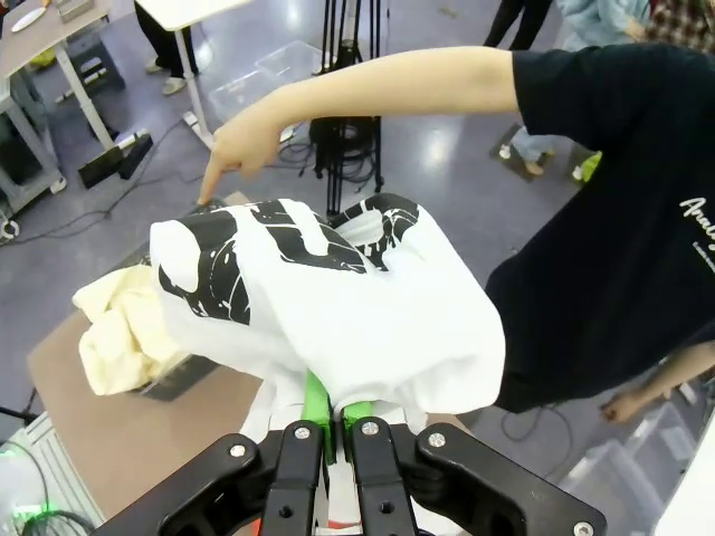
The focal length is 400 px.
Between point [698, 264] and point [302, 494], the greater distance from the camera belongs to point [698, 264].
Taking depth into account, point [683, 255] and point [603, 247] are 12cm apart.
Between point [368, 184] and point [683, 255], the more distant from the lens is point [368, 184].
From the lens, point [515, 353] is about 76cm away.
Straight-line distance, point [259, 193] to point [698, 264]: 180cm.
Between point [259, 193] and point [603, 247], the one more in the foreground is point [603, 247].
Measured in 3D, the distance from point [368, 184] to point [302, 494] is 191cm.
